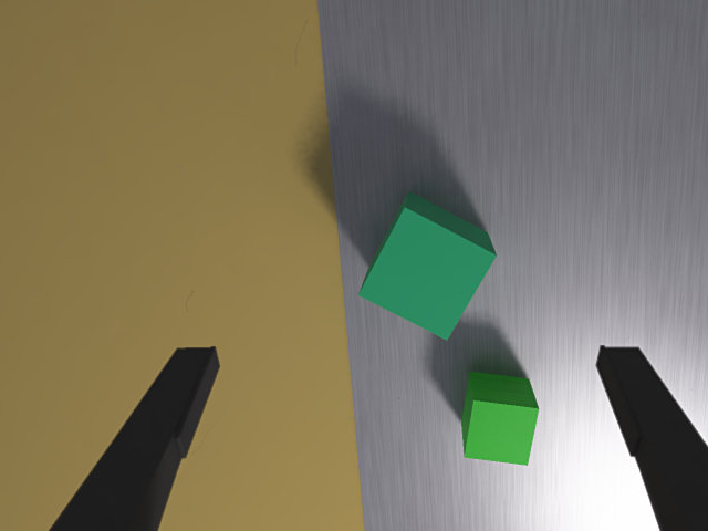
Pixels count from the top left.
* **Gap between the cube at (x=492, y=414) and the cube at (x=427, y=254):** 4 cm
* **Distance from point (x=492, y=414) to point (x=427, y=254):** 9 cm
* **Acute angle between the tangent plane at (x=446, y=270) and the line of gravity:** 90 deg
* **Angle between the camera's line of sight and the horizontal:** 72 deg
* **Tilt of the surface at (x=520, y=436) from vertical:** 90 deg
